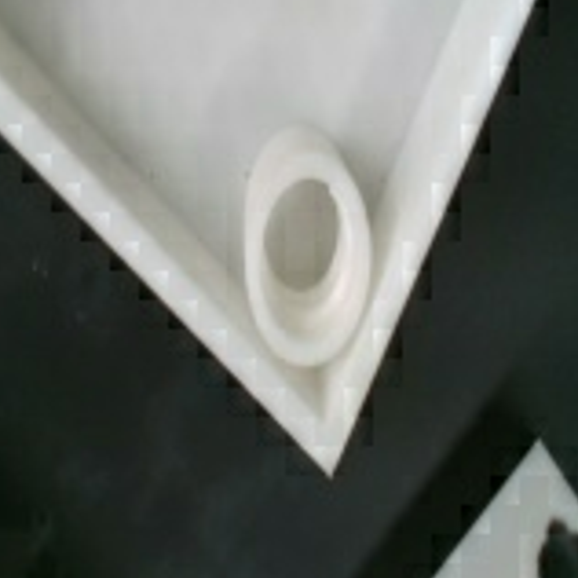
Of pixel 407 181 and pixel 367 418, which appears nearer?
pixel 407 181

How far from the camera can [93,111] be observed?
0.159m

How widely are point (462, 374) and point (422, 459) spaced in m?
0.020

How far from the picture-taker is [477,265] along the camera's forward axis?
18.4cm

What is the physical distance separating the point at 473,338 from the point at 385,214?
0.044 m

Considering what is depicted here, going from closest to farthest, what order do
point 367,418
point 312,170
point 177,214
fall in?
point 312,170 → point 177,214 → point 367,418

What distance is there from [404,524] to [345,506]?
0.068 ft

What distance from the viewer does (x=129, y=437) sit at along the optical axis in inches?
7.10

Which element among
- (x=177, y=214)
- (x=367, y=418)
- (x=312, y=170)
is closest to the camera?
(x=312, y=170)

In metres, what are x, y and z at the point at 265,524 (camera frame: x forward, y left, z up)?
(0.191, 0.008, -0.044)

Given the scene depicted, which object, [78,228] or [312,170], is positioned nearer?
[312,170]

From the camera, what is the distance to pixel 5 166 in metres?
0.162

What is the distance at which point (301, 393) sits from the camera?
152 millimetres

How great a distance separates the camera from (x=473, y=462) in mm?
196

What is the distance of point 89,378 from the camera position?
17.6cm

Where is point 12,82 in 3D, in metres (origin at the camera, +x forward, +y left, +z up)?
(0.136, 0.067, 0.028)

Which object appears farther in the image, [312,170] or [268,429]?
[268,429]

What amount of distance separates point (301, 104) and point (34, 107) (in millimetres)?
71

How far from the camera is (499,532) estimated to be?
198mm

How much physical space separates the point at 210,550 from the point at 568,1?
14.5 cm

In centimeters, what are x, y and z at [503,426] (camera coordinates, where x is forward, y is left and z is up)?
(19.5, -7.0, -2.5)

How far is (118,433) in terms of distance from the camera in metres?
0.180

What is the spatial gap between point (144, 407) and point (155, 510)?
0.020 metres
